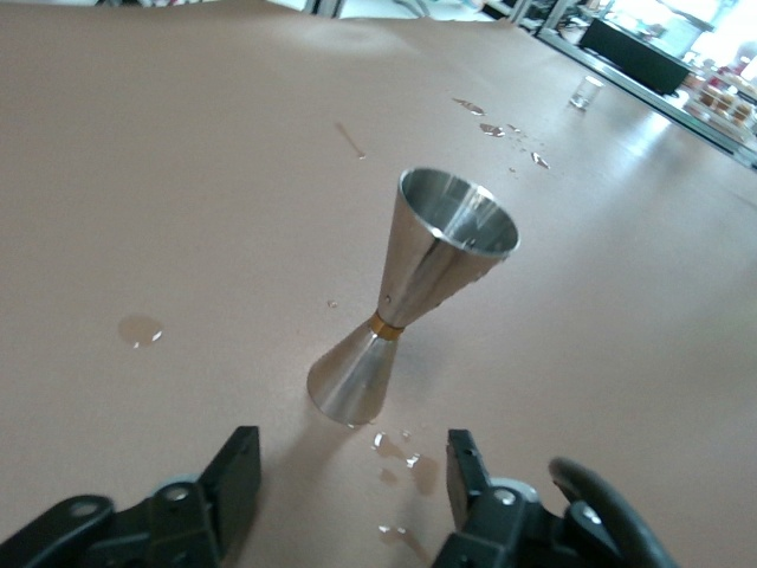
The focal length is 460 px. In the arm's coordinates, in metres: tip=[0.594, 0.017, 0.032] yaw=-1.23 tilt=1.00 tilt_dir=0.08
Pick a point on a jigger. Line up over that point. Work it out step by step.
Jigger: at (429, 259)
Spot straight below the gripper: (322, 509)
Offset right in the picture ~ 0.003 m
Offset up in the picture ~ 0.039 m
Picture right, in the arm's axes = (cos(yaw), sin(yaw)) = (cos(-1.23), sin(-1.23)) = (0.334, -0.942)
Picture up, in the arm's axes = (-sin(yaw), cos(yaw)) = (0.942, 0.334)
Move = offset right * picture right + offset up * picture up = 0.003 * (0.334, -0.942) + 0.039 * (0.942, 0.334) = (0.038, 0.010) m
Target = tip + move = (0.594, 0.017) + (0.038, 0.010) = (0.632, 0.027) m
Distance to move = sqrt(0.038**2 + 0.010**2) = 0.039 m
Lined up already (within 0.02 m)? 0.039 >= 0.02, so no
